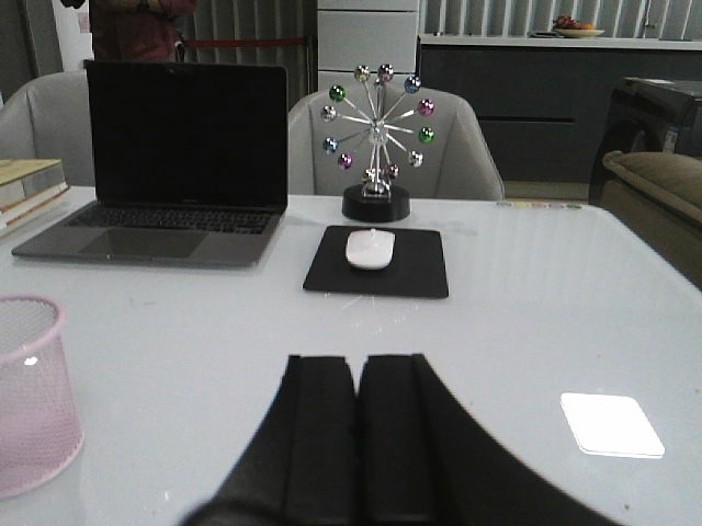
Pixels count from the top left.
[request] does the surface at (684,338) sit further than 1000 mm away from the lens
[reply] No.
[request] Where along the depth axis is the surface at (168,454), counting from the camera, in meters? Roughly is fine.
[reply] 0.38 m.
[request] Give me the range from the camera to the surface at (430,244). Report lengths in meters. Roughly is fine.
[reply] 0.73 m.
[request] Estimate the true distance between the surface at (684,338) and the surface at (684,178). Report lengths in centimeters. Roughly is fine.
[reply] 100 cm.
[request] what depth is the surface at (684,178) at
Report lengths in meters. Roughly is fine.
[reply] 1.35 m.
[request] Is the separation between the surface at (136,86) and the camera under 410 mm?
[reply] No.
